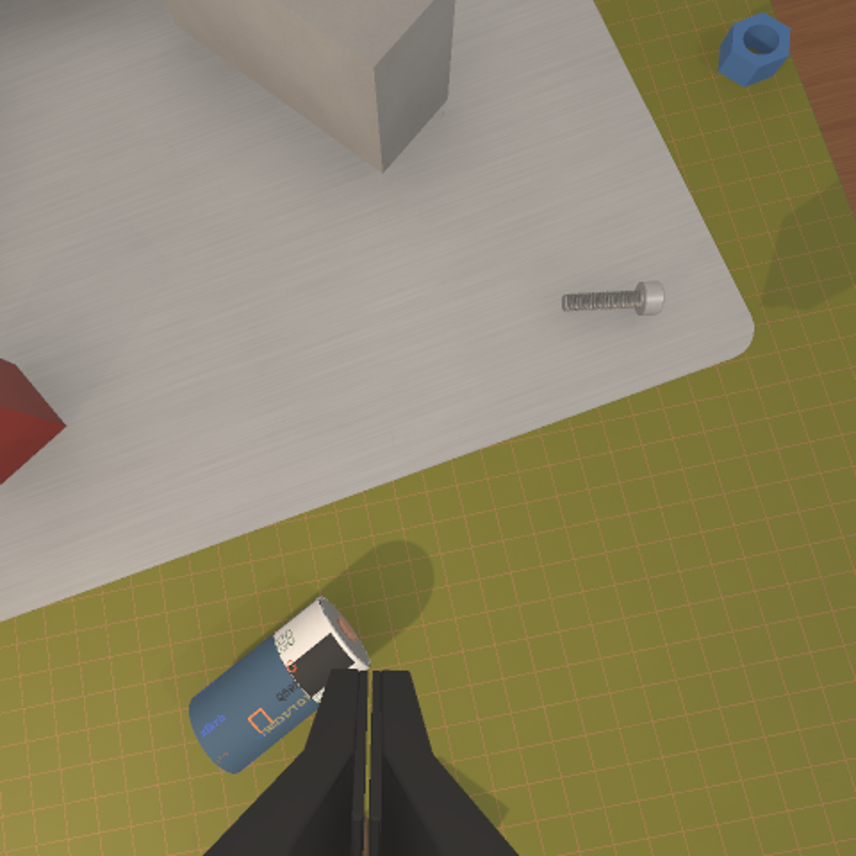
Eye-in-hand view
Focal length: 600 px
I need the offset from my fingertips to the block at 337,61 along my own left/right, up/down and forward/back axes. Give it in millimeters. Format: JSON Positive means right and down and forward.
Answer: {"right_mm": -11, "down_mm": -144, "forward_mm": 110}
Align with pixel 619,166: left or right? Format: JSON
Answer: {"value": "right"}
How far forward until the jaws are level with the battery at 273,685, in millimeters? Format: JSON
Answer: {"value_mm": 71}
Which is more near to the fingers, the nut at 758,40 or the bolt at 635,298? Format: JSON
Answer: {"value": "bolt"}
